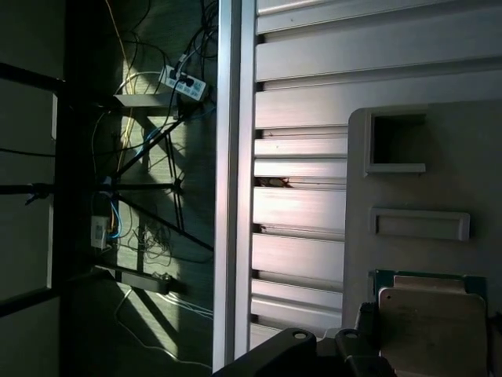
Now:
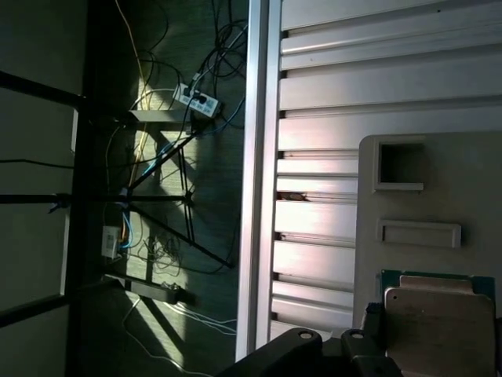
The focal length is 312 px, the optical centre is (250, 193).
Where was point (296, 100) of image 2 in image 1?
[275, 69]
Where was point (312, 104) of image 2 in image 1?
[293, 74]
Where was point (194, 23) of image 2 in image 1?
[179, 1]
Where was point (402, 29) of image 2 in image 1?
out of view
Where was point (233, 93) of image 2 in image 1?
hidden
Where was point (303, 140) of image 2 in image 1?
[283, 116]
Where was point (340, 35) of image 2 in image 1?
out of view
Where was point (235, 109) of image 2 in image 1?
hidden
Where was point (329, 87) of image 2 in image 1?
[313, 53]
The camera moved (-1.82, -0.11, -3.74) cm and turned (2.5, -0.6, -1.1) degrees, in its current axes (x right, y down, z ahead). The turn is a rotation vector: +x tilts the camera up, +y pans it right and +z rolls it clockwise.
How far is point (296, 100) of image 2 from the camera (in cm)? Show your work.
Same point in image 1: (275, 69)
Lens distortion: small
Without the rotation = (275, 69) rotated by (-2.5, 0.6, 1.1) degrees = (280, 85)
Parallax in x = 280 - 296 = -16 px
Pixels from centre = 280 - 250 = 30 px
Depth = (focal length * move right - pixels from centre * move ahead) / parallax = (312 * (-1.82) - 30 * (-3.74)) / (-16) = (-567.84 - (-112.2)) / (-16) = -455.64 / (-16) = 28.5 cm
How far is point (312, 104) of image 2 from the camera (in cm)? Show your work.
Same point in image 1: (293, 74)
Lens distortion: small
Without the rotation = (293, 74) rotated by (-2.5, 0.6, 1.1) degrees = (298, 90)
Parallax in x = 298 - 312 = -14 px
Pixels from centre = 298 - 250 = 48 px
Depth = (focal length * move right - pixels from centre * move ahead) / parallax = (312 * (-1.82) - 48 * (-3.74)) / (-14) = (-567.84 - (-179.52)) / (-14) = -388.32 / (-14) = 27.7 cm
